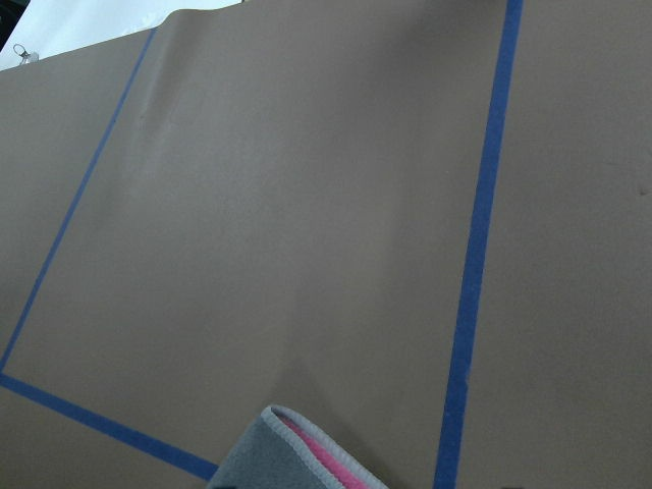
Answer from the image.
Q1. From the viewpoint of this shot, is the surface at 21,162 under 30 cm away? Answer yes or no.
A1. No.

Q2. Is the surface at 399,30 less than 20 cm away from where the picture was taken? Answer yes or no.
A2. No.

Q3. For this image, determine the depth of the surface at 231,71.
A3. 43.1 cm.

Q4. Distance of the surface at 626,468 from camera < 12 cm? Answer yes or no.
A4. No.

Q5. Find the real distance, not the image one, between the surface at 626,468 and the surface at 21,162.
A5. 64.4 cm.

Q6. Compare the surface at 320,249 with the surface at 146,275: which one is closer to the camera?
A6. The surface at 320,249.

